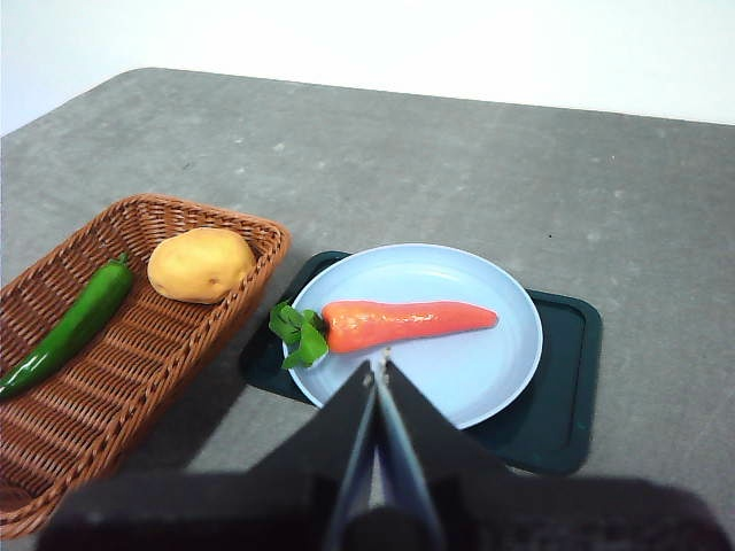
closer: the plate seen at (482, 367) or the point at (627, 522) = The point at (627, 522)
distance between the carrot seen at (402, 323) and the point at (430, 80) = 19.1 inches
the point at (221, 320) camera range = 14.7 inches
the potato seen at (201, 264) z distance from camera = 16.4 inches
far object the point at (377, 386) vs the carrot seen at (402, 323) = The carrot seen at (402, 323)
depth at the point at (209, 403) = 15.6 inches
depth to the point at (641, 347) = 16.0 inches
measured depth of the point at (120, 206) = 19.3 inches
